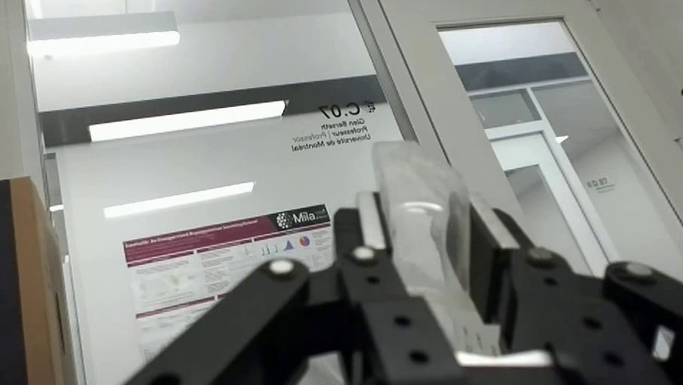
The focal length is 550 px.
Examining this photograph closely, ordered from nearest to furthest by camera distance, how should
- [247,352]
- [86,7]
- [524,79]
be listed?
[247,352]
[86,7]
[524,79]

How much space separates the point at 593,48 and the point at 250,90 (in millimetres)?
1159

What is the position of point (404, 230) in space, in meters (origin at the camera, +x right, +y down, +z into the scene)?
(0.017, 0.010, 0.150)

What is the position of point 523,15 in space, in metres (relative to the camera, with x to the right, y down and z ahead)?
(0.613, -0.598, 1.880)

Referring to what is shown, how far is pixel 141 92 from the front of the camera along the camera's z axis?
1645mm

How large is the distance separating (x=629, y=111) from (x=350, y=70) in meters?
0.915

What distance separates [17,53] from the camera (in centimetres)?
137.1

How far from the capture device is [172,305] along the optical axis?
173.7 cm

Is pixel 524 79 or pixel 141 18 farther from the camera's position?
pixel 524 79

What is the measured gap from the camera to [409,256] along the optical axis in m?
0.149

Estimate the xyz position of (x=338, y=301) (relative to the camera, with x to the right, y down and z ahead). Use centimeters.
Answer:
(-0.1, 2.3, 12.0)

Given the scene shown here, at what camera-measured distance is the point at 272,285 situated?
0.114m

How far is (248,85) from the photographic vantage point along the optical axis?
1751mm

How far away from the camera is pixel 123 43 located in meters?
1.655

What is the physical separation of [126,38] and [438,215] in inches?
67.74

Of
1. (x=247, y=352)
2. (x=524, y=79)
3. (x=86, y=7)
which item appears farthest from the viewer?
(x=524, y=79)

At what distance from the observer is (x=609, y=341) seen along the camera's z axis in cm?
9.7

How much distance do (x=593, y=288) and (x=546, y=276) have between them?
0.011 m

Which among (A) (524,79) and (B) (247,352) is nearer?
(B) (247,352)

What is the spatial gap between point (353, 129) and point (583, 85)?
0.813m

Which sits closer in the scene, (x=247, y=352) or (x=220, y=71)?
(x=247, y=352)

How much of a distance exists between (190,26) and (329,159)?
0.630 meters

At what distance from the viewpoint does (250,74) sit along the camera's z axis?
1761 mm
